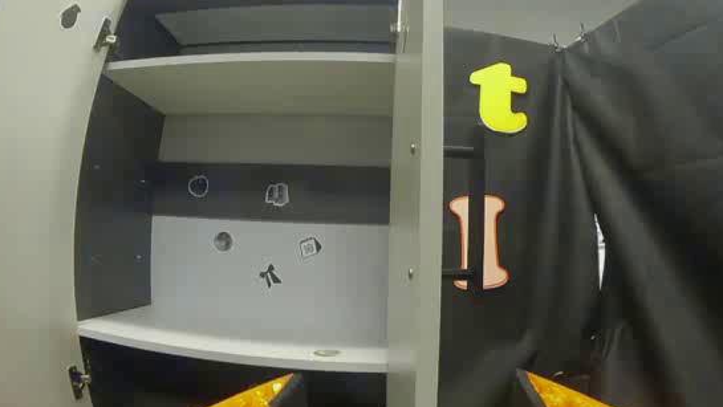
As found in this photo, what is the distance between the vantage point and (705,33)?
2.256ft

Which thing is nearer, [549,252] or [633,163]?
[633,163]

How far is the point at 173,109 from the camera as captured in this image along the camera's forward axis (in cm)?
77.8

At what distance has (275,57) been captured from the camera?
1.853ft

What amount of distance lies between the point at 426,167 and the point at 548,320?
1.12m

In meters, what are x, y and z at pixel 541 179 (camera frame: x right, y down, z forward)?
(0.567, -0.086, 1.247)

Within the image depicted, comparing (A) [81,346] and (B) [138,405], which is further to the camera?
(B) [138,405]

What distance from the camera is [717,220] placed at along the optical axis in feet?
2.17

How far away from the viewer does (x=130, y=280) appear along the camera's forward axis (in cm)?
69.4

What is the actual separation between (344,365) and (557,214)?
3.163 feet

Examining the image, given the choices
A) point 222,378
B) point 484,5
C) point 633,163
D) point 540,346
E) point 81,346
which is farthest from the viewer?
point 484,5

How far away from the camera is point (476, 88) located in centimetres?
128.0

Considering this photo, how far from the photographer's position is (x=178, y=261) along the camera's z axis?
0.78 meters

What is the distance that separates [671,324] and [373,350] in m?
0.72

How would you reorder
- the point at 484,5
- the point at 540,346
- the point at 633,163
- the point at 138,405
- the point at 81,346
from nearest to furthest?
1. the point at 81,346
2. the point at 138,405
3. the point at 633,163
4. the point at 540,346
5. the point at 484,5

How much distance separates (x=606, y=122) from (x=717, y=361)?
0.81 meters

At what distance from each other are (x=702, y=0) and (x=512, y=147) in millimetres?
781

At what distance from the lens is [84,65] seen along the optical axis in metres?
0.51

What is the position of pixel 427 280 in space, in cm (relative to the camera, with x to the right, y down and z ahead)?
(3.9, 5.2, 24.4)

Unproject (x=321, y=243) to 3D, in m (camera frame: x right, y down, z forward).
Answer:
(-0.075, 0.084, 0.783)

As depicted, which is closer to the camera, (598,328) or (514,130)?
(598,328)

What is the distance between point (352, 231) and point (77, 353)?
0.54 metres

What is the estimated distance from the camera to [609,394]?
3.001ft
